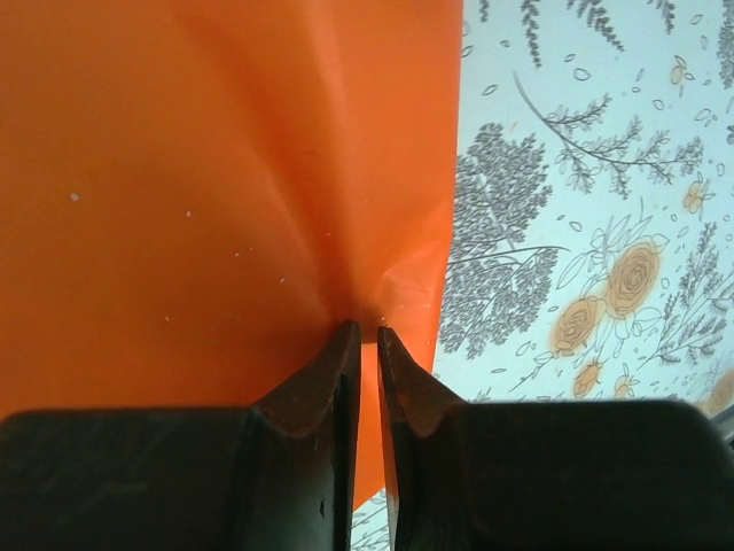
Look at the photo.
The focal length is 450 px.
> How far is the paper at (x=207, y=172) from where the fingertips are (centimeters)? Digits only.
7.1
